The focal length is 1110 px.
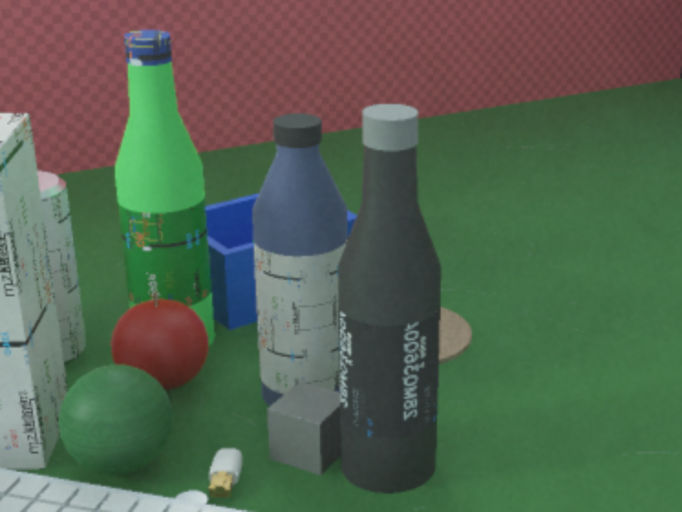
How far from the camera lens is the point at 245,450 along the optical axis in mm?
721

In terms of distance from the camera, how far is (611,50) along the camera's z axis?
1450mm

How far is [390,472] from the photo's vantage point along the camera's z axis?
66.9 cm

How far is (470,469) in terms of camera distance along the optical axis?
2.283ft

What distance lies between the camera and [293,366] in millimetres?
743

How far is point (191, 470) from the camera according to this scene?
0.703 meters

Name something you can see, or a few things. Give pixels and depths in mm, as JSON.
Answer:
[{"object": "ball", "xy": [116, 419], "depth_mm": 665}, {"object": "plug", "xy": [225, 472], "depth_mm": 680}, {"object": "bottle", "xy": [388, 317], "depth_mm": 625}]

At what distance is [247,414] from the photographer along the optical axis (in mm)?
761
